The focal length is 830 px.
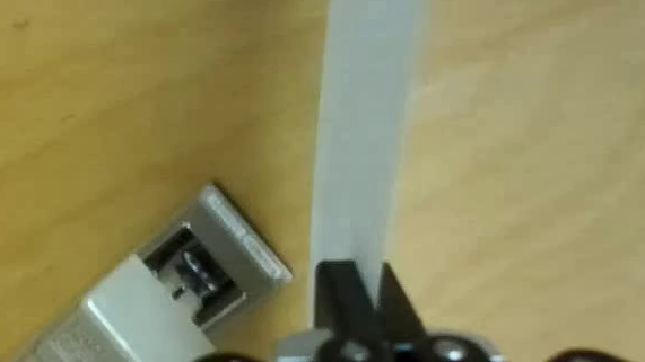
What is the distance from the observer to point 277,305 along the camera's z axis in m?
0.248

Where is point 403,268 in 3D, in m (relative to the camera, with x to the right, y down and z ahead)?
(0.022, 0.025, 0.235)

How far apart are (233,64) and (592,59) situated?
9.0 cm

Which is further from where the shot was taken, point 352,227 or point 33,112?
point 33,112

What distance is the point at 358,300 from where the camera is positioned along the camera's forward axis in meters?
0.150

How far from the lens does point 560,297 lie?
0.226 meters

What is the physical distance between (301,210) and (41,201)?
0.089 m

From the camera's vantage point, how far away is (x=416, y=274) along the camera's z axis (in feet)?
0.768

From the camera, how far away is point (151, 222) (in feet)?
0.827

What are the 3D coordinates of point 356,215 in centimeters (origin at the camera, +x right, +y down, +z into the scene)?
(0.6, 0.7, 17.0)

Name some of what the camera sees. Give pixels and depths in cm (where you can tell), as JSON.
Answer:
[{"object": "light wooden table", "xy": [48, 86], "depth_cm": 24.7}, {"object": "long white strip", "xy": [375, 27]}]

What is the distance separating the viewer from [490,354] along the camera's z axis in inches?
5.24

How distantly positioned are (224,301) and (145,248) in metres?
0.028

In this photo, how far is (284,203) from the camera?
238mm

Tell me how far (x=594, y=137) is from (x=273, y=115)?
0.266 feet

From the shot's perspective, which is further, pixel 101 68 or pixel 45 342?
pixel 101 68

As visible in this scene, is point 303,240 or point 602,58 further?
point 303,240

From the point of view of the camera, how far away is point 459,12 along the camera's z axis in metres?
0.210
